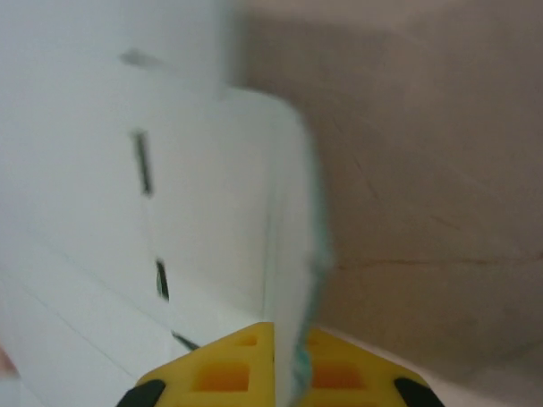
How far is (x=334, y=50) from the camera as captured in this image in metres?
0.079

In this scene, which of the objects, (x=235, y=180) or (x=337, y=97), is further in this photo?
(x=235, y=180)

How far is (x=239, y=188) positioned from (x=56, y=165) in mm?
99

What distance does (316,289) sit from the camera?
9.9 cm

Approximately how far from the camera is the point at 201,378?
68mm

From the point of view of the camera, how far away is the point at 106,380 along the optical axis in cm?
19.1

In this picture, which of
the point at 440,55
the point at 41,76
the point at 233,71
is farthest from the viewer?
the point at 41,76

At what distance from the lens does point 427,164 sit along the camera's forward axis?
0.247 ft

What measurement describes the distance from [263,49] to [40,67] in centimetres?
10.5

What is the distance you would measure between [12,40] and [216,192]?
0.116 meters

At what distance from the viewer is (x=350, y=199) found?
87mm

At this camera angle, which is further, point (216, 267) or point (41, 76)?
point (41, 76)

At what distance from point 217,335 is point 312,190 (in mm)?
71

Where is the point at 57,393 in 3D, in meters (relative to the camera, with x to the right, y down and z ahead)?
(-0.148, 0.131, 0.239)

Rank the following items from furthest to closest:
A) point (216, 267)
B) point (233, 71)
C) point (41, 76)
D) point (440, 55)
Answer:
point (41, 76) → point (216, 267) → point (233, 71) → point (440, 55)

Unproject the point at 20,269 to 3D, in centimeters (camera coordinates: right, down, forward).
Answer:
(-15.1, 4.0, 20.9)

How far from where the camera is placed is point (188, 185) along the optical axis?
115 mm

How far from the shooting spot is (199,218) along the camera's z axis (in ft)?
0.381

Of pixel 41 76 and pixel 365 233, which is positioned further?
pixel 41 76

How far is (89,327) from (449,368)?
0.567 feet

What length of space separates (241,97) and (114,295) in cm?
11.5

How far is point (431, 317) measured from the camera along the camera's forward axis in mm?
84

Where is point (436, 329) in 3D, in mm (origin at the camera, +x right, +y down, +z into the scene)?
(40, 31, 84)
